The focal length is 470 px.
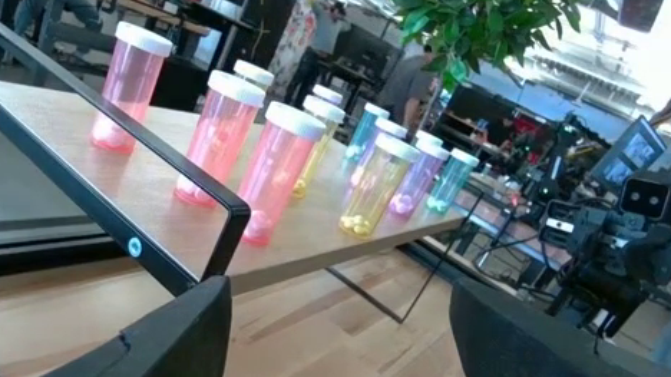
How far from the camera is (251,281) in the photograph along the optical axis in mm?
190

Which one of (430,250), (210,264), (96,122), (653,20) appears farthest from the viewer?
(653,20)

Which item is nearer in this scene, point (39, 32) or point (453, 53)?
point (453, 53)

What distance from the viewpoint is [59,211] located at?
1.993 meters

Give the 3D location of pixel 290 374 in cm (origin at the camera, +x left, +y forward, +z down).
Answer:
(3.7, 36.8, 15.2)

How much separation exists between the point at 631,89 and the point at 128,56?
377.2 cm

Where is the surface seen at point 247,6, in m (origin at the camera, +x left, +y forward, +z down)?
(0.901, 4.780, -1.836)

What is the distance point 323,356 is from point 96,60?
12.981 feet

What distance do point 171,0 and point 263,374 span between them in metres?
4.045

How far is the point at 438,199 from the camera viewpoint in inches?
18.21

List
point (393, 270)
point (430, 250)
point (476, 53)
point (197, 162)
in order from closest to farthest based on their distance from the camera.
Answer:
point (197, 162), point (476, 53), point (393, 270), point (430, 250)

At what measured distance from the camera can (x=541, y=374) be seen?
0.075 metres

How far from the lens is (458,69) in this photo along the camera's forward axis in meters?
0.613

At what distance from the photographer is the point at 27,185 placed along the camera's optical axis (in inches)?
81.30

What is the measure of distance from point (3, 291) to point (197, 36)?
4.158 m

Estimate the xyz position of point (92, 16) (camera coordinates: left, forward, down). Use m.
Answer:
(1.757, 3.323, -1.240)

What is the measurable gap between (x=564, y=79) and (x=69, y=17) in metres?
3.609

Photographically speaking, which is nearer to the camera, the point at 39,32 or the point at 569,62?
the point at 39,32

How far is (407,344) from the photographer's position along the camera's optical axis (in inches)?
19.78

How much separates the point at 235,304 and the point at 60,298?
0.496 ft

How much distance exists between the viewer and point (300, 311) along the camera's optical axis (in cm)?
46.6

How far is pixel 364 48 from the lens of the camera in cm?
394.4

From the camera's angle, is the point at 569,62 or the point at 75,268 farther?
the point at 569,62
